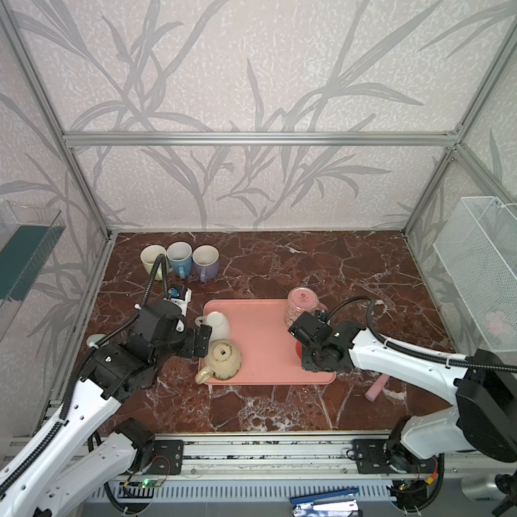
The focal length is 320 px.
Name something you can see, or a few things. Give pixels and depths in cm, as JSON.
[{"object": "blue polka dot mug", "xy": [179, 253], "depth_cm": 107.7}, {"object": "lavender ceramic mug", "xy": [207, 258], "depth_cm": 108.5}]
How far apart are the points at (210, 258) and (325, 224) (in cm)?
49.7
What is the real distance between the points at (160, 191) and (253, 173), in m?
0.339
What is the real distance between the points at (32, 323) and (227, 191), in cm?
72.3
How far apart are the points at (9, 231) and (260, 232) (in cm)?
79.9
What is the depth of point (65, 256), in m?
1.019
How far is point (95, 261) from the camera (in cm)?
120.8
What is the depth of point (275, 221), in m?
1.255
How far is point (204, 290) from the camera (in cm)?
107.2
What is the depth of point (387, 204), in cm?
120.8
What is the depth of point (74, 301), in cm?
107.1
